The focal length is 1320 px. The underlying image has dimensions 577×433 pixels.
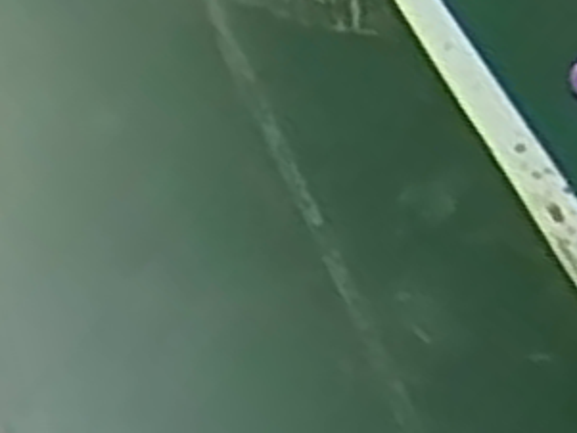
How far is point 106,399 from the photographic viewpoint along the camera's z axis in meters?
0.651

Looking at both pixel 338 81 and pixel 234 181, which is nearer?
pixel 234 181

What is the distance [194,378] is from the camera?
673 millimetres

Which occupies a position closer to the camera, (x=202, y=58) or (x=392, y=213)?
(x=392, y=213)

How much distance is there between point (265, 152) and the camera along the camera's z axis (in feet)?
2.720

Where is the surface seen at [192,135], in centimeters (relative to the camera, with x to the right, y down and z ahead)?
(-6.1, -5.2, 83.8)

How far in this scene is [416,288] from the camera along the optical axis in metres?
0.758

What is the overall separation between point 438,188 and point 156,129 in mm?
180

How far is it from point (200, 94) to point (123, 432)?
0.299 metres

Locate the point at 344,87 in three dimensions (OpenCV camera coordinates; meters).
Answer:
(0.037, -0.088, 0.905)

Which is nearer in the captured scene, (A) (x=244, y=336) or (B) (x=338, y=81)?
(A) (x=244, y=336)

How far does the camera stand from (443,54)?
99.3 cm

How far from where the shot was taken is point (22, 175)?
781 mm

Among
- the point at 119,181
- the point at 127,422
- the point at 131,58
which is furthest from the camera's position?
the point at 131,58

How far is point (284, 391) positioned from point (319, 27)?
14.79 inches

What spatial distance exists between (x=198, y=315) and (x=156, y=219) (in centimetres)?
8.4

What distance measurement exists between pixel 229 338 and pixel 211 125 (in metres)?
0.194

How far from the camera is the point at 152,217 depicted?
77.1 cm

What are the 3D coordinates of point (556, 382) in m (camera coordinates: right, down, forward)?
(0.141, 0.088, 0.719)

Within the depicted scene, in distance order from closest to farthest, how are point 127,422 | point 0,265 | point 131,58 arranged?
point 127,422 < point 0,265 < point 131,58

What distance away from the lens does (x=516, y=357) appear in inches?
28.76

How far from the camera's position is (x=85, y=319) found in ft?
2.285

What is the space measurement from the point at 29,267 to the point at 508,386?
265 mm
